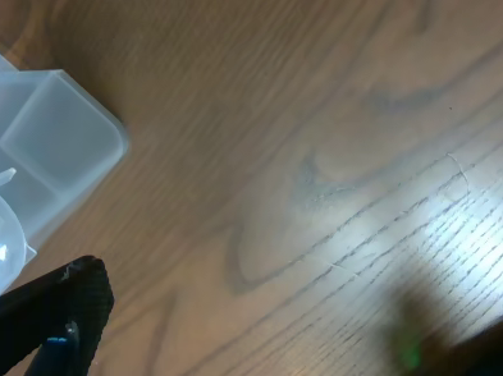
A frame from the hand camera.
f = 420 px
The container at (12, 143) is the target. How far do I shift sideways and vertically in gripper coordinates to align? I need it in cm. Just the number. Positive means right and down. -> (-20.6, 4.9)
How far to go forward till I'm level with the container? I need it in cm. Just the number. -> 19.1
